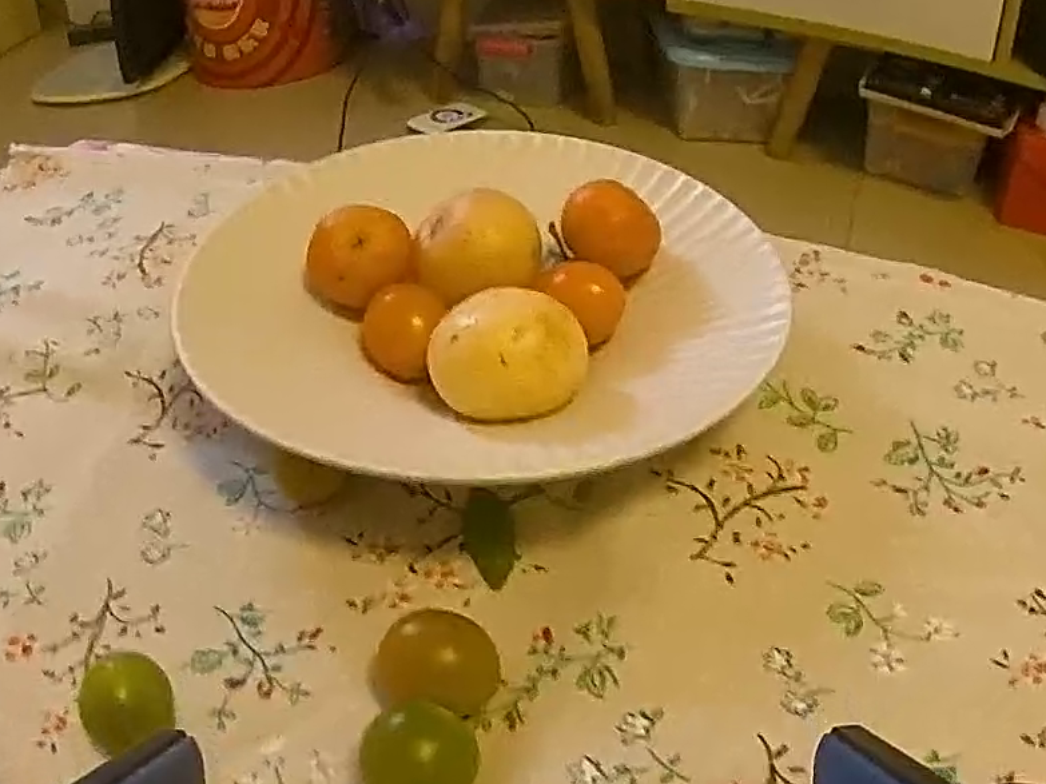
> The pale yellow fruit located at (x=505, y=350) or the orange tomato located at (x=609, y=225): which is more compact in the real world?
the orange tomato
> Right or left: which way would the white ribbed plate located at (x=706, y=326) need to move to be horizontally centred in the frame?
left
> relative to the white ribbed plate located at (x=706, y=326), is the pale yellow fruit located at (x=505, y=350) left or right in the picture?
left
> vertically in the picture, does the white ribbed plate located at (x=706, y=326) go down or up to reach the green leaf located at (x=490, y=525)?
down
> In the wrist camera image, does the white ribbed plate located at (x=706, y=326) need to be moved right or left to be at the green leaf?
left
